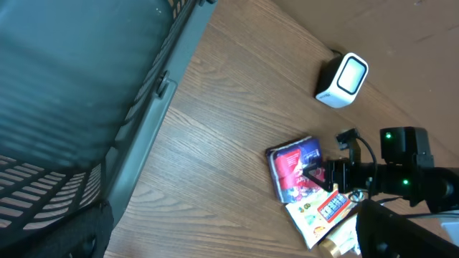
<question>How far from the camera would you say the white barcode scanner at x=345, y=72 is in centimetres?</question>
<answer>57.5 centimeters.</answer>
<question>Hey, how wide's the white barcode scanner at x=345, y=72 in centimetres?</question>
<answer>10.9 centimeters.</answer>
